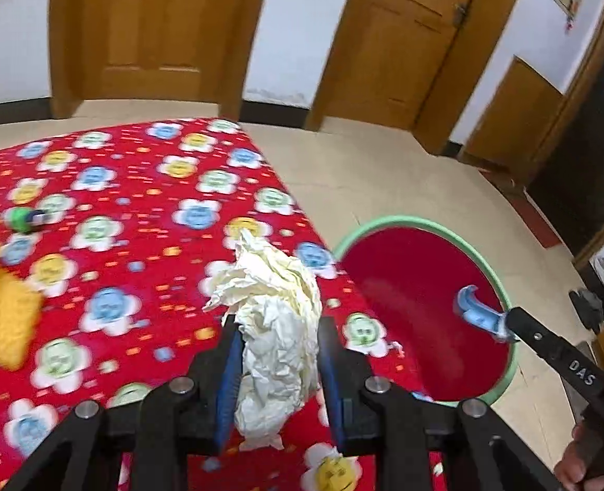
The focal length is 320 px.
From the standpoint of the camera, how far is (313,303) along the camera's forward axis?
12.5cm

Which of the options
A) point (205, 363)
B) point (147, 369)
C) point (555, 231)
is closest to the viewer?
point (205, 363)

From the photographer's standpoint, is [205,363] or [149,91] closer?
[205,363]

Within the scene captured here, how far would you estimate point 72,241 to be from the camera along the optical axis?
202 mm

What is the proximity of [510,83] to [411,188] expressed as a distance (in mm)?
1105

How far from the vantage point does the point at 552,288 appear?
1396 mm

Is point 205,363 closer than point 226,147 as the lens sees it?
Yes

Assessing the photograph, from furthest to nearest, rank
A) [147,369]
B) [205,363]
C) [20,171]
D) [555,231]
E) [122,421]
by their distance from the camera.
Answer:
[555,231], [20,171], [147,369], [205,363], [122,421]

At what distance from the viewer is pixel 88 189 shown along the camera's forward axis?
241 mm

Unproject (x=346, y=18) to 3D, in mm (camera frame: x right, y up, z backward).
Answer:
(220, 1033, -1189)

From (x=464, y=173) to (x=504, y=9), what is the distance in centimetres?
115.1

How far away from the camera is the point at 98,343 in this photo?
0.532ft

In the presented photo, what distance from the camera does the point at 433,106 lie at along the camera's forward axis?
6.113ft

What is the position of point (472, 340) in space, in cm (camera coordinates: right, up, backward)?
(22.7, -12.5, -36.8)

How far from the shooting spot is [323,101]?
152.5 centimetres

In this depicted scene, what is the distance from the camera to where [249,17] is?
3.607 feet

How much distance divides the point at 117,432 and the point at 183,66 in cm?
171.4

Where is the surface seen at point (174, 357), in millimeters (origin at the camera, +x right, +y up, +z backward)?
(-76, -68, -174)

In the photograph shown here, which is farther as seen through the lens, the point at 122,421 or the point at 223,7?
the point at 223,7

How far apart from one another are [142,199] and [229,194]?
8.0 centimetres

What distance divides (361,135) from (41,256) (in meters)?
1.814

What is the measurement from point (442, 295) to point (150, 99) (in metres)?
1.667

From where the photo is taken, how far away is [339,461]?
157 mm
